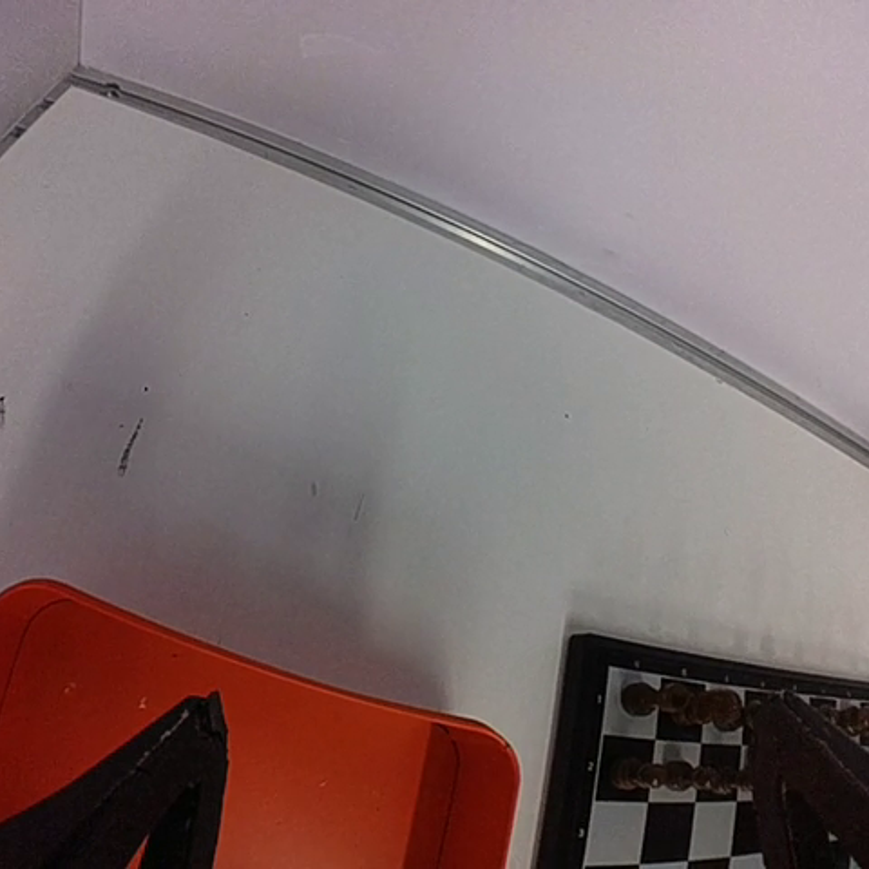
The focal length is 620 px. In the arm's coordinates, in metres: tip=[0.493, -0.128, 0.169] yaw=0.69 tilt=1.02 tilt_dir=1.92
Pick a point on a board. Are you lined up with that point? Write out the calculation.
Board: pixel (601, 824)
Spot straight below the gripper: (298, 723)
Error right in the image ≈ 0.134 m
Error up in the image ≈ -0.046 m
Image right, in the arm's axes = (cos(yaw), sin(yaw)) = (cos(0.69), sin(0.69)) = (0.771, 0.637)
Image up, in the arm's axes = (-sin(yaw), cos(yaw)) = (-0.637, 0.771)
Move = error right * image right + error up * image up = 0.134 * (0.771, 0.637) + (-0.046) * (-0.637, 0.771) = (0.133, 0.050) m
Target = tip + move = (0.493, -0.128) + (0.133, 0.050) = (0.626, -0.078) m
Distance to move = sqrt(0.133^2 + 0.050^2) = 0.142 m
Lined up (within 0.02 m)? 0.142 >= 0.02, so no
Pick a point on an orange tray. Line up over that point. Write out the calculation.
Orange tray: pixel (344, 779)
Spot straight below the gripper: (298, 723)
Error right in the image ≈ 0.021 m
Error up in the image ≈ -0.022 m
Image right, in the arm's axes = (cos(yaw), sin(yaw)) = (cos(0.69), sin(0.69)) = (0.771, 0.637)
Image up, in the arm's axes = (-sin(yaw), cos(yaw)) = (-0.637, 0.771)
Move = error right * image right + error up * image up = 0.021 * (0.771, 0.637) + (-0.022) * (-0.637, 0.771) = (0.030, -0.004) m
Target = tip + move = (0.493, -0.128) + (0.030, -0.004) = (0.523, -0.132) m
Distance to move = sqrt(0.030^2 + (-0.004)^2) = 0.030 m
Lined up before the move (within 0.02 m)? 0.030 >= 0.02, so no
